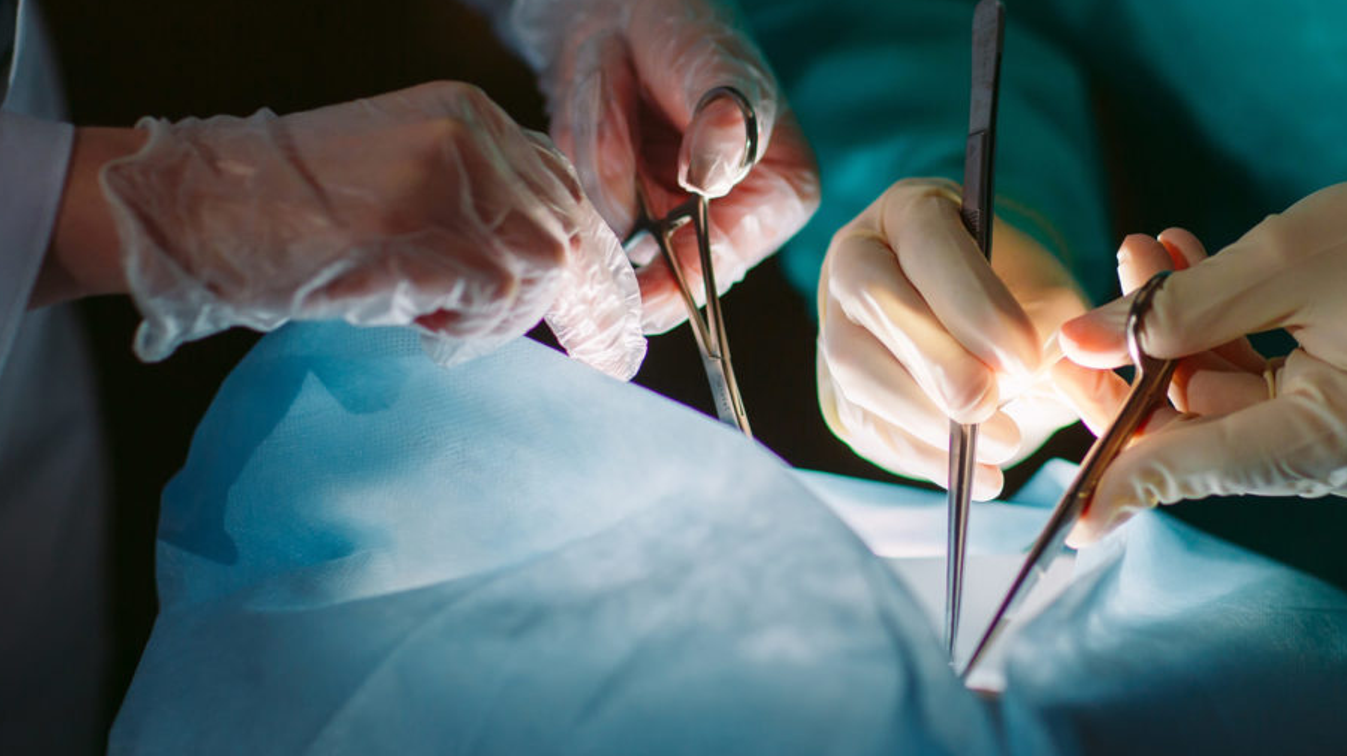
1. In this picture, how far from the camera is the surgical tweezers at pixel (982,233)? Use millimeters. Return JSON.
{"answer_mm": 408}
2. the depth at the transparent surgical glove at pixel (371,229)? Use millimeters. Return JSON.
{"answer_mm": 341}
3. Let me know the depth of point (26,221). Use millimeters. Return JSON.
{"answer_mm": 326}
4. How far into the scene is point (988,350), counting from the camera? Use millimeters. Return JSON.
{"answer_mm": 393}
